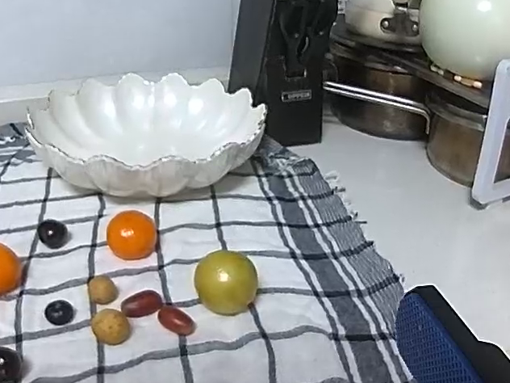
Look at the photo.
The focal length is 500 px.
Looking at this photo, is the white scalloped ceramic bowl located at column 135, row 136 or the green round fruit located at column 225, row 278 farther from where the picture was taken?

the white scalloped ceramic bowl

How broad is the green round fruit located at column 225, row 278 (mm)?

47 millimeters

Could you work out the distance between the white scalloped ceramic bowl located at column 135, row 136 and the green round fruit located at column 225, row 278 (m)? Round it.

0.35 meters

